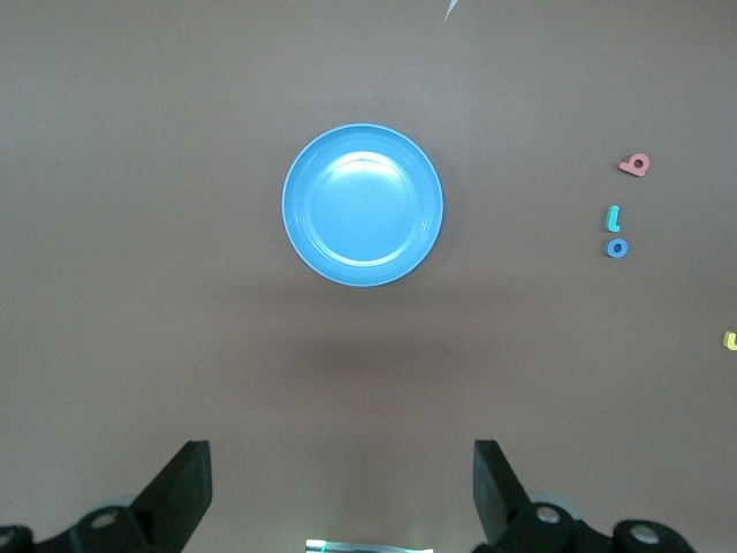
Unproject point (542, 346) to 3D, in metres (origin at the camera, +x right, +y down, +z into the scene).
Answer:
(0.228, 0.086, 0.594)

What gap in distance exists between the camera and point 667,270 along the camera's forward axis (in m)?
0.568

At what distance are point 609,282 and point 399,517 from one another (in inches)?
17.47

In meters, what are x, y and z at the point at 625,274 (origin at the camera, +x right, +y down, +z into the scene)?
(0.327, -0.009, 0.571)

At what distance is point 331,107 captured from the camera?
1.796ft

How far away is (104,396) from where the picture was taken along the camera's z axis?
63.7 centimetres

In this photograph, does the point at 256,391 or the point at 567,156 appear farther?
the point at 256,391

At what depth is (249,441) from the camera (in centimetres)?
64.0

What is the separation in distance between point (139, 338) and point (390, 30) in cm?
51.9

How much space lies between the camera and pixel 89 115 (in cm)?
56.2

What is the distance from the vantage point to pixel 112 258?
0.597m

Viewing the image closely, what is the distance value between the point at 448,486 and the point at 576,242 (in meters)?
0.383

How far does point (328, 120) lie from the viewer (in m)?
0.551

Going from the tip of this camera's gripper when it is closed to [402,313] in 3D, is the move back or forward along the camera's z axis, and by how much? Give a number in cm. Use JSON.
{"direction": "forward", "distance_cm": 43.0}

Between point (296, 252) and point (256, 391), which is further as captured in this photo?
point (256, 391)

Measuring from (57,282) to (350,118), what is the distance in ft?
1.503

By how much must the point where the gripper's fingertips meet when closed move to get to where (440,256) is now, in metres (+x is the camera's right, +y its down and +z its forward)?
(0.099, -0.095, 0.413)

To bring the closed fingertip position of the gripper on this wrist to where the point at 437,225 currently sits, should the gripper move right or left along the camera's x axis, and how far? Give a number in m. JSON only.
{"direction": "right", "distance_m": 0.090}

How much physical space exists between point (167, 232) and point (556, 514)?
589 mm

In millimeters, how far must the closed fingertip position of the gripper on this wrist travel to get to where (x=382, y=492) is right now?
539

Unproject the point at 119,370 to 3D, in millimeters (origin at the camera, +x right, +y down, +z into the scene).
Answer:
(-358, 126, 628)

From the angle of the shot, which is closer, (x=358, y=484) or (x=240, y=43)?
(x=240, y=43)

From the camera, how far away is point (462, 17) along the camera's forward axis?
520 millimetres

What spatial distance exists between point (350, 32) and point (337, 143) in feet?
0.427

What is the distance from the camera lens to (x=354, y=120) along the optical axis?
0.549m
